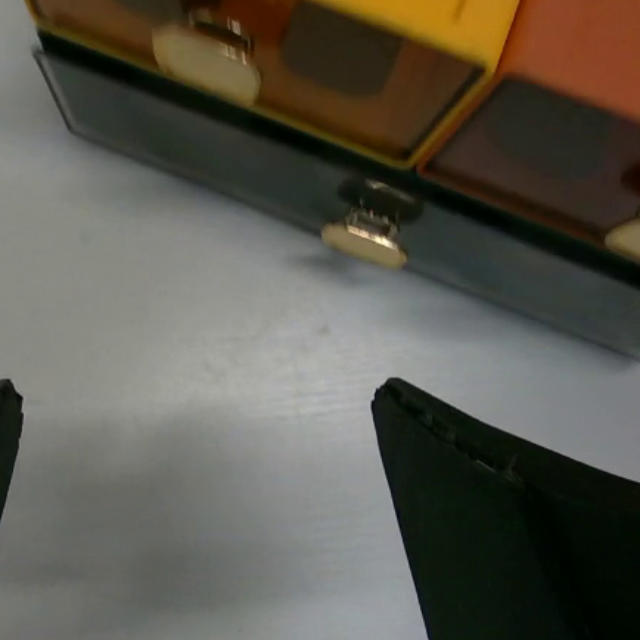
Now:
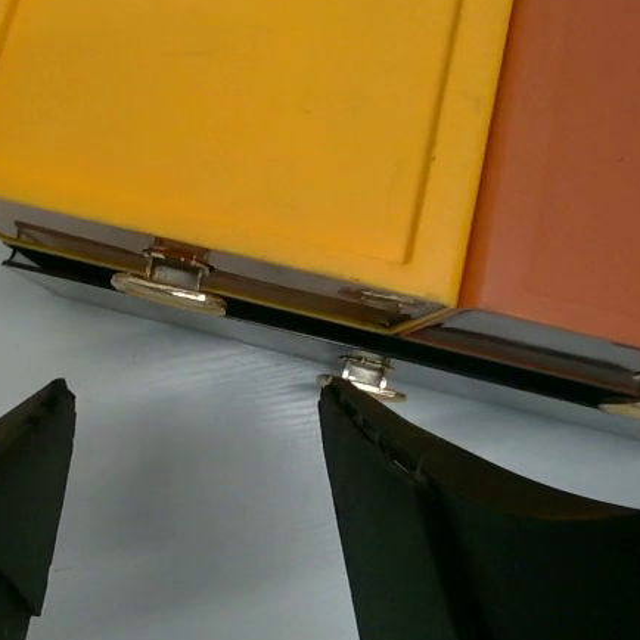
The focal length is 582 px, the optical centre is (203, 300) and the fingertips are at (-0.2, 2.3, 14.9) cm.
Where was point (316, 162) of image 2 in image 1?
out of view
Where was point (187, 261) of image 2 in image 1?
[232, 26]
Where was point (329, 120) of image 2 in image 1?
out of view
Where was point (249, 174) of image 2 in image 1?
out of view
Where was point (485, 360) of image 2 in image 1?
[493, 208]
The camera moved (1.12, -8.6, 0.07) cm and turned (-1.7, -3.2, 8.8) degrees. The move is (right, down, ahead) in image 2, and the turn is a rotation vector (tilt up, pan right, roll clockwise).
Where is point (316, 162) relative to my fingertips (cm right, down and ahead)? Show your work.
Match in image 1: out of view, so can't triangulate
Depth by eye ≈ 16.8 cm
Right of the camera = (x - centre x) · depth / focal length = (316 - 203) · 16.8 / 582 = 3.3 cm
Down from the camera = (y - centre y) · depth / focal length = (162 - 300) · 16.8 / 582 = -4.0 cm
From the fingertips = (right, down, depth) - fingertips = (3.3, -4.0, 16.8) - (-0.2, 2.3, 14.9) = (3.5, -6.3, 1.9) cm
Between the fingers? no
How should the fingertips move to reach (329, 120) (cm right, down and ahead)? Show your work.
Match in image 1: out of view, so can't triangulate
Depth by eye ≈ 17.0 cm
Right of the camera = (x - centre x) · depth / focal length = (329 - 203) · 17.0 / 582 = 3.7 cm
Down from the camera = (y - centre y) · depth / focal length = (120 - 300) · 17.0 / 582 = -5.3 cm
From the fingertips = (right, down, depth) - fingertips = (3.7, -5.3, 17.0) - (-0.2, 2.3, 14.9) = (3.9, -7.6, 2.1) cm
Between the fingers? no
